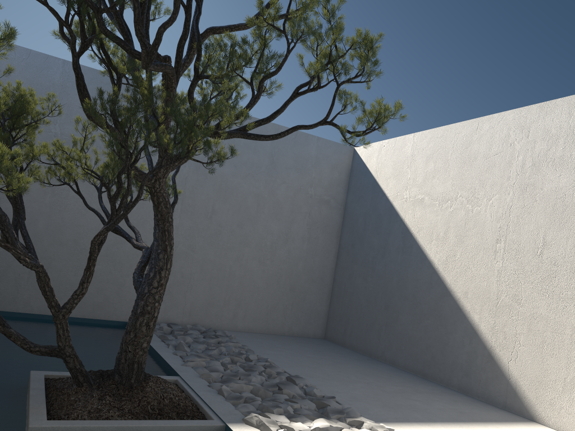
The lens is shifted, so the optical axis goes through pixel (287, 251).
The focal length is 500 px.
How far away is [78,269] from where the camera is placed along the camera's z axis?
5.51 meters

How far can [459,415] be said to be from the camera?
3.89 meters

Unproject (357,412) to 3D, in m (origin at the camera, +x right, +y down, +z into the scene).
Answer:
(0.49, 1.11, 3.43)

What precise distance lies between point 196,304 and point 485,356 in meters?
3.35

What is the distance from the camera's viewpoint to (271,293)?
260 inches

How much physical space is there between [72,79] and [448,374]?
502 cm

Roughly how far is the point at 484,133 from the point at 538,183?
35.1 inches

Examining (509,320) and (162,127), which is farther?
(509,320)

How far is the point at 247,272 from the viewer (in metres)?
6.43

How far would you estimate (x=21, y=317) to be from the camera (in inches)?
208

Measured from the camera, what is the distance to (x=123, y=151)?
2.81m

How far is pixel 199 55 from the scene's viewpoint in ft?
8.32

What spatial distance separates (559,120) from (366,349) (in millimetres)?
3286

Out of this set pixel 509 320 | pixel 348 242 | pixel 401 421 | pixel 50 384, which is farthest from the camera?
pixel 348 242

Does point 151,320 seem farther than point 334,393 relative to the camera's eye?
No

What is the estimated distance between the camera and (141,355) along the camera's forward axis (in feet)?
9.53

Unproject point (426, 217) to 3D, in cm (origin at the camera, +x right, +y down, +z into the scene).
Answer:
(156, -38, 556)

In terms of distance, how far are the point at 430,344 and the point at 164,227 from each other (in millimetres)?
3323

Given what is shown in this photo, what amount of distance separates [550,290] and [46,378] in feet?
12.8

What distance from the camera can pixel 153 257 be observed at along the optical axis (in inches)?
118

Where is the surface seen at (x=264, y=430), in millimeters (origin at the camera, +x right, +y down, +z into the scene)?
(-132, 1012, 2811)

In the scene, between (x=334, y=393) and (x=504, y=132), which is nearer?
(x=334, y=393)

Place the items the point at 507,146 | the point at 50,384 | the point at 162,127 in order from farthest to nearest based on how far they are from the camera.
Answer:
the point at 507,146 > the point at 50,384 > the point at 162,127
